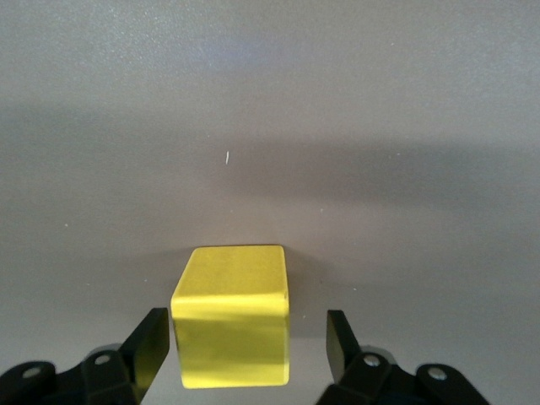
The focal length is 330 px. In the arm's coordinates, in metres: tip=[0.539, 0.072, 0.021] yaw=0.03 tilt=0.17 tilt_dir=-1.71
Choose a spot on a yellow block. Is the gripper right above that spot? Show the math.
Yellow block: at (229, 303)
Spot straight below the gripper: (250, 322)
Offset right in the image ≈ -0.006 m
Offset up in the image ≈ 0.025 m
Image right, in the arm's axes = (cos(yaw), sin(yaw)) = (cos(0.03), sin(0.03)) = (1.000, 0.030)
Image up, in the arm's axes = (-sin(yaw), cos(yaw)) = (-0.030, 1.000)
Move = offset right · image right + offset up · image up = -0.006 · (1.000, 0.030) + 0.025 · (-0.030, 1.000) = (-0.007, 0.025) m
New position = tip + move = (0.539, 0.072) + (-0.007, 0.025) = (0.532, 0.097) m
Length of the move = √((-0.007)² + 0.025²) = 0.026 m
Lined up (within 0.02 m)? 0.026 ≥ 0.02, so no
